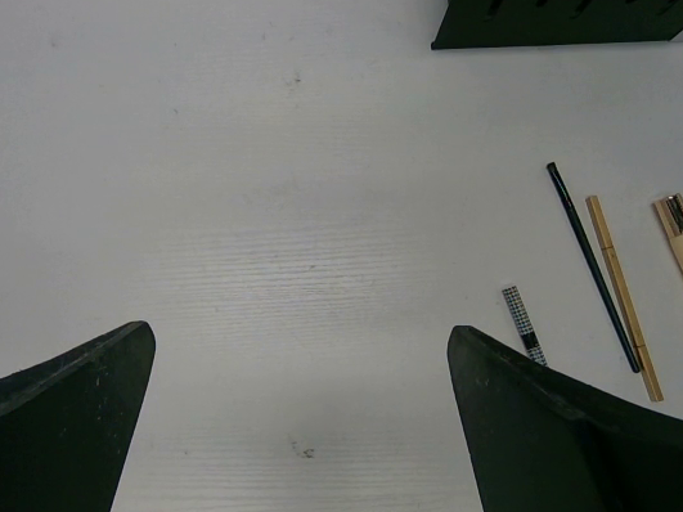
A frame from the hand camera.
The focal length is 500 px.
1. the depth at the spot at x=31, y=232?
Roughly 35.9 centimetres
2. How far is the spot at x=373, y=129 from the spot at x=31, y=232?
Roughly 26.5 centimetres
3. Give the depth of the spot at x=650, y=126 relative to the camera.
Roughly 39.4 centimetres
4. Camera distance of the spot at x=342, y=66?
Roughly 39.3 centimetres
5. What's the straight distance from the spot at x=650, y=126 over to the spot at x=52, y=254?
Roughly 45.9 centimetres
6. Camera distance of the spot at x=373, y=129?
Roughly 38.4 centimetres
7. Now find how far the spot at x=115, y=448 is from the spot at x=342, y=66.
Roughly 34.0 centimetres
